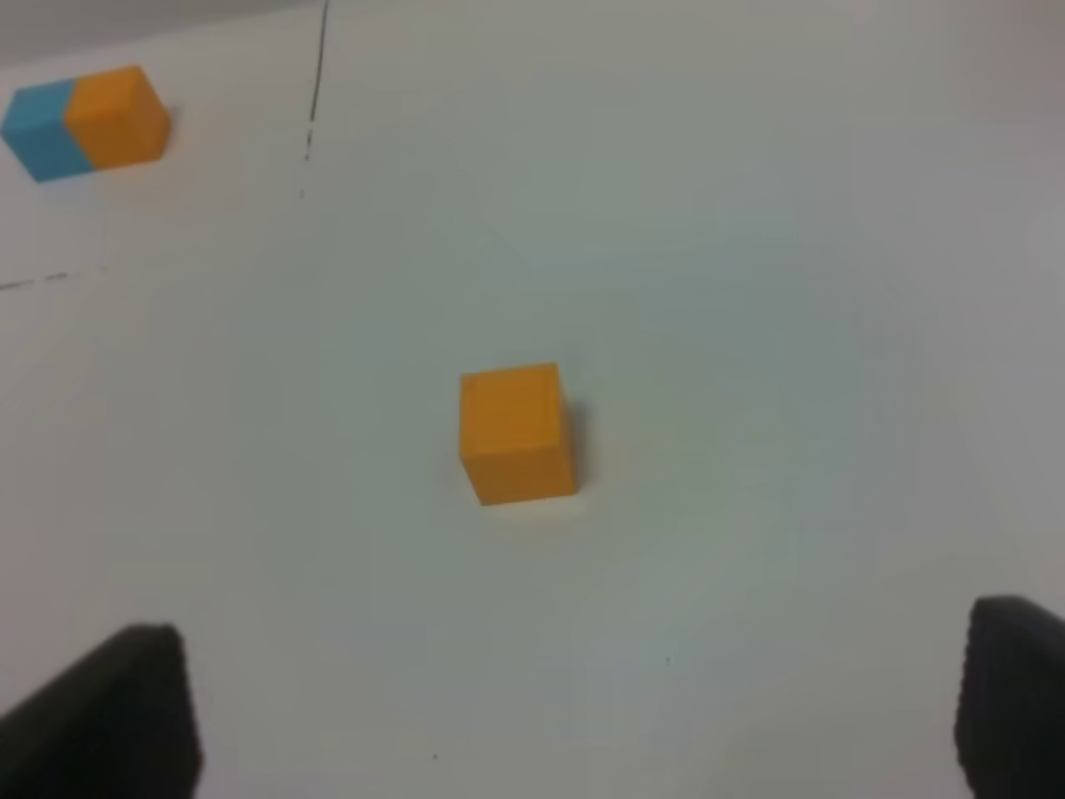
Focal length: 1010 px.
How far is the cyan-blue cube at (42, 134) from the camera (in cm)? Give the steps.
True size ≈ 4.7 cm
Endpoints: (32, 86), (52, 179)
Size in pixels = sqrt((52 - 32)^2 + (179 - 86)^2) = 95 px
Distance = focal length * true size / size in pixels = 1010 * 4.7 / 95 = 50.0 cm
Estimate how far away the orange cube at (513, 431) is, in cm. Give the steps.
True size ≈ 4.5 cm
Endpoints: (505, 370), (522, 499)
Size in pixels = sqrt((522 - 505)^2 + (499 - 370)^2) = 130 px
Distance = focal length * true size / size in pixels = 1010 * 4.5 / 130 = 35.0 cm
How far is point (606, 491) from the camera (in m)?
0.355
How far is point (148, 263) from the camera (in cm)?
45.6
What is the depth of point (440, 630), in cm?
33.2
